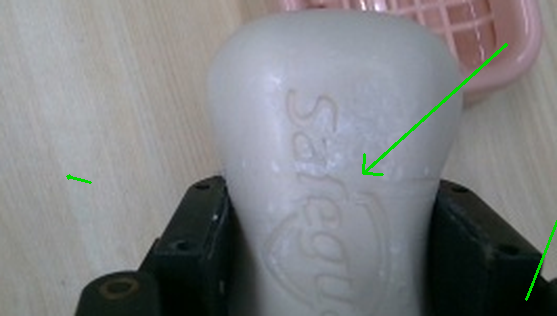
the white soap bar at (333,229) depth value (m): 0.073
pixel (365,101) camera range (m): 0.073
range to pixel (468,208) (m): 0.080
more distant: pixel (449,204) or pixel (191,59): pixel (191,59)
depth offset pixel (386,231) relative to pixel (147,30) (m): -0.107
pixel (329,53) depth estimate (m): 0.073
